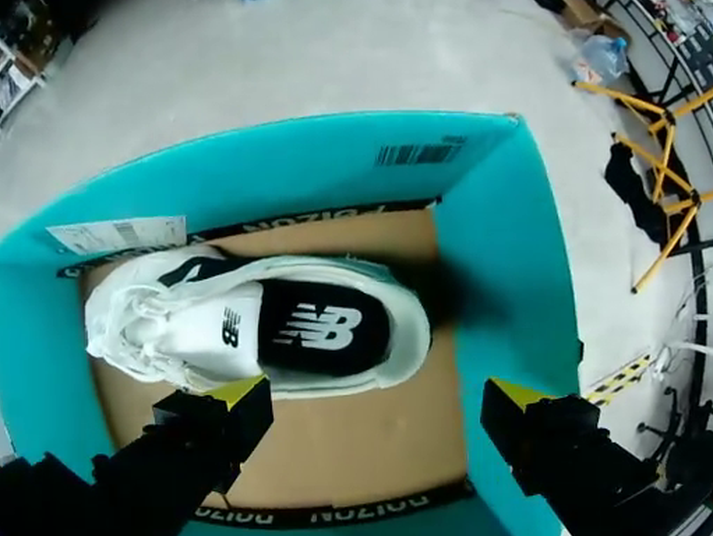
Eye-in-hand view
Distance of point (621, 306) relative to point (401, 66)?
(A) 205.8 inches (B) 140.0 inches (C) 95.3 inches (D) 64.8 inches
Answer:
D
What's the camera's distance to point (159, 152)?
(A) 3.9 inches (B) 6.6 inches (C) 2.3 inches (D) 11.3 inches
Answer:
A
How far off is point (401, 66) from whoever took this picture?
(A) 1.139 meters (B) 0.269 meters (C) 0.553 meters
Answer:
A
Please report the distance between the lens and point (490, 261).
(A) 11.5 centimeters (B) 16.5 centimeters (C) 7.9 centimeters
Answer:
B
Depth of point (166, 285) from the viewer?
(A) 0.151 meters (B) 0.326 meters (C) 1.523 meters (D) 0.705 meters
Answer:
A
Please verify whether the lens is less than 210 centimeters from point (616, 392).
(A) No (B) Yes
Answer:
B
